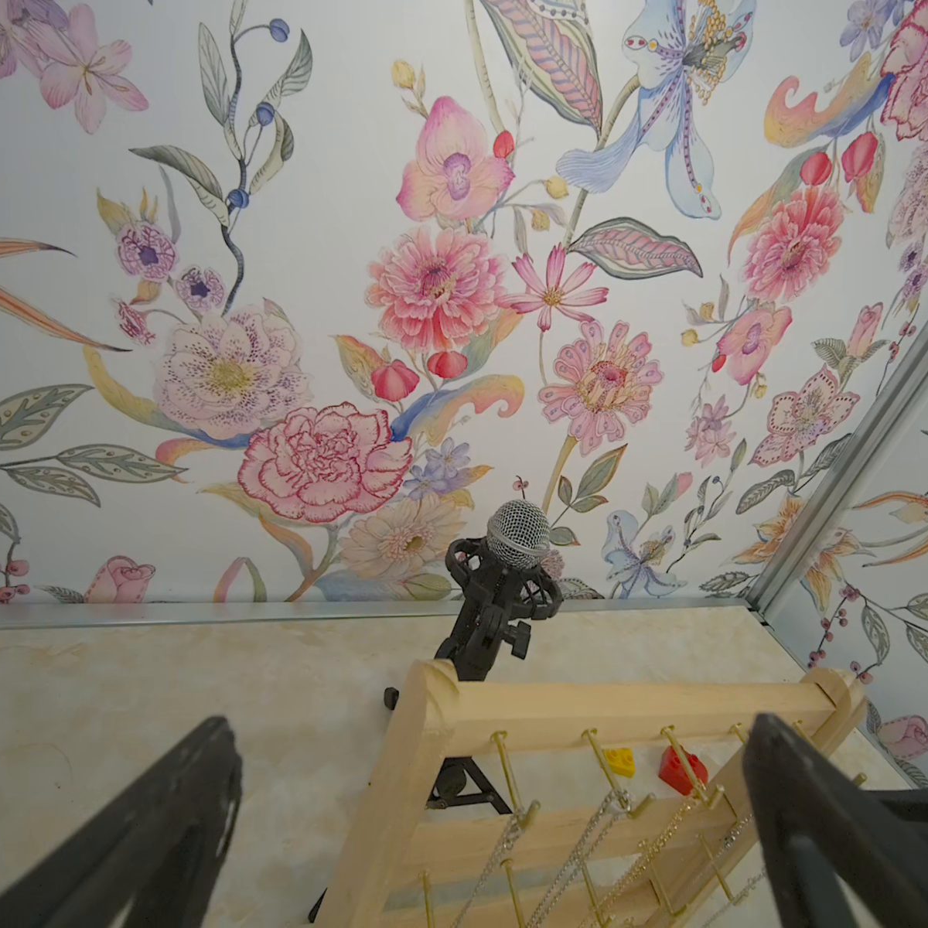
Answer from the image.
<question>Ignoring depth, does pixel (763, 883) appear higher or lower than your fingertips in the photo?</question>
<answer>Lower</answer>
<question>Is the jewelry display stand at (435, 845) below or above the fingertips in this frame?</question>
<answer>Below</answer>
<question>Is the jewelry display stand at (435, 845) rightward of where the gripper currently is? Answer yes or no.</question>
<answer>No</answer>
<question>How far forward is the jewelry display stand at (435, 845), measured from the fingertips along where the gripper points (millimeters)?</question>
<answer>69 millimeters</answer>
